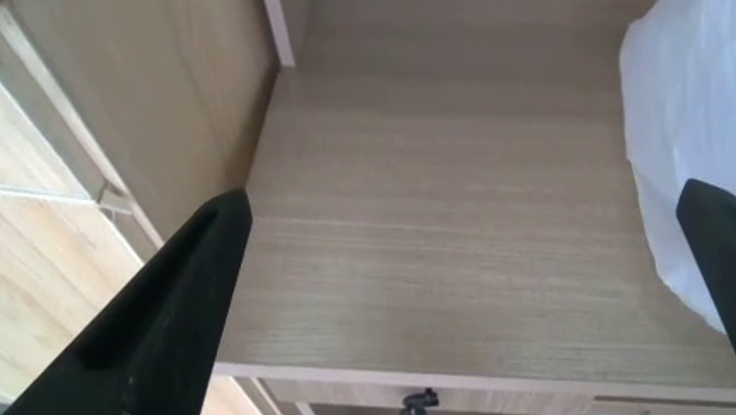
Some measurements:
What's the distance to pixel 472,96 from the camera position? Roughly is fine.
Along the camera's viewing axis, pixel 472,96 is 0.55 m out.
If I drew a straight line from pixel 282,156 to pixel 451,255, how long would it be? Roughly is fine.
The estimated distance from pixel 451,255 to pixel 282,156 is 0.18 m.
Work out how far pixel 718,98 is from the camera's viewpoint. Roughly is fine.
Looking through the camera, pixel 718,98 is about 0.37 m away.
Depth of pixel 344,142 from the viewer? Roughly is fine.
Pixel 344,142 has a depth from the camera of 0.52 m.
